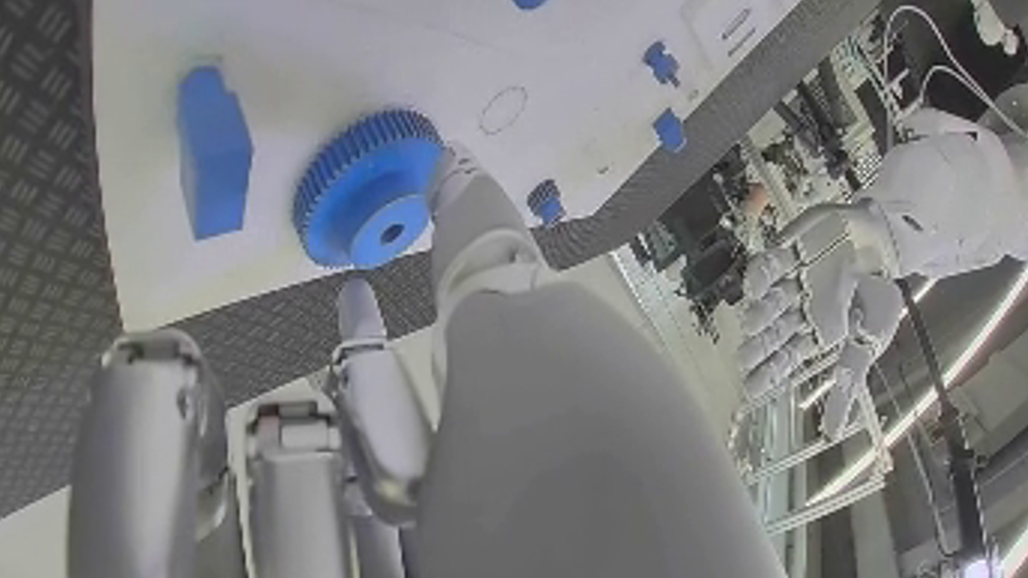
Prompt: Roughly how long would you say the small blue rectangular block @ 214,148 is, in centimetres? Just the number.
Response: 3.1

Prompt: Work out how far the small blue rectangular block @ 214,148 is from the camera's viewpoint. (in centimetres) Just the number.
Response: 6.6

